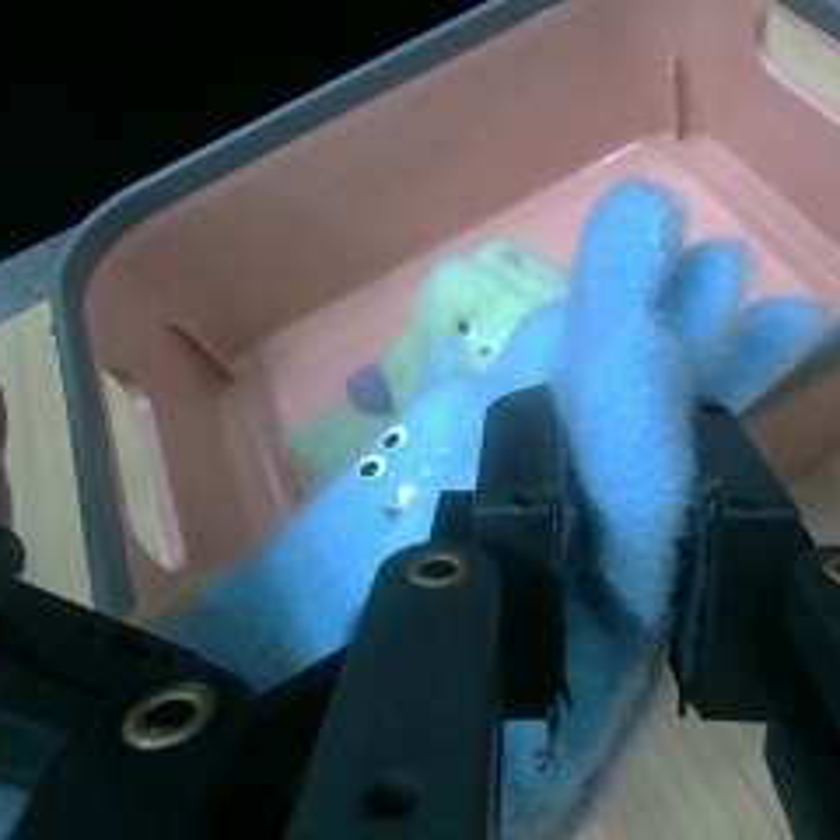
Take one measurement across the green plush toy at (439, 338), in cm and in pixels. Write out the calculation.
Physical span: about 11.9 cm
Endpoints: (301, 471), (529, 253)
Apparent span = sqrt((529 - 301)^2 + (471 - 253)^2) = 315 px
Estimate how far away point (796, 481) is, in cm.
25.2
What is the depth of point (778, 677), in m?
0.07
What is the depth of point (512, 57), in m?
0.29
